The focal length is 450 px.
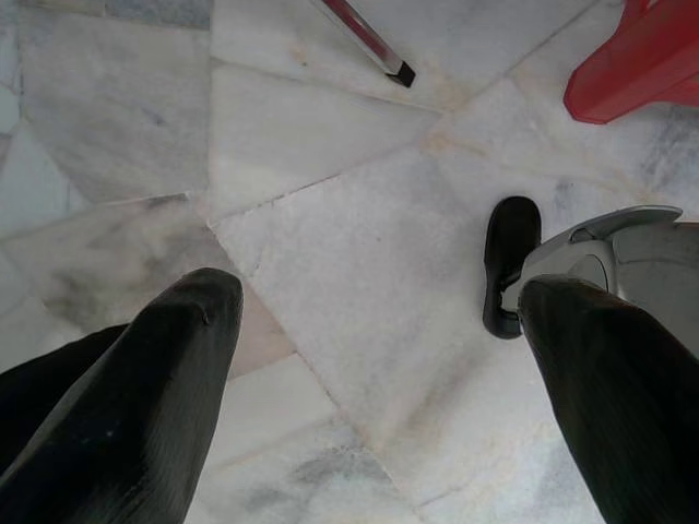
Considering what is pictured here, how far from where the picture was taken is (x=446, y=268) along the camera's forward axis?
62.9 centimetres

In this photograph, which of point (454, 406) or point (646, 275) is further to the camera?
point (454, 406)

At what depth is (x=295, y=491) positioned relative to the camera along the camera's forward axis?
0.686 meters

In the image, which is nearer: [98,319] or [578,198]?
[578,198]

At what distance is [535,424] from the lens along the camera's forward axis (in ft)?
2.075

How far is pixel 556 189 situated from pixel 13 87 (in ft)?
2.759

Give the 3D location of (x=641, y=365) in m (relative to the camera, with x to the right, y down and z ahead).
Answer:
(0.042, 0.015, 0.064)

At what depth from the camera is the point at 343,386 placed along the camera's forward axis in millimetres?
660

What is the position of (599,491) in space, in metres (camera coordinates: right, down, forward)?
(0.041, 0.039, 0.074)

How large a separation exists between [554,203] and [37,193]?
31.13 inches

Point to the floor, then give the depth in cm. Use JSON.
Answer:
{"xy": [328, 195], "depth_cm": 64.0}

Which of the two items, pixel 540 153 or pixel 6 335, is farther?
pixel 6 335

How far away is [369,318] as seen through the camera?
0.648 metres

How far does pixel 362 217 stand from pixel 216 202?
0.725ft

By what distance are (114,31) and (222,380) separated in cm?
76.2

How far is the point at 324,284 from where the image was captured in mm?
651

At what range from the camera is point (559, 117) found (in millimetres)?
592

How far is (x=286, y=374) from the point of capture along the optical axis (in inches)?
26.37
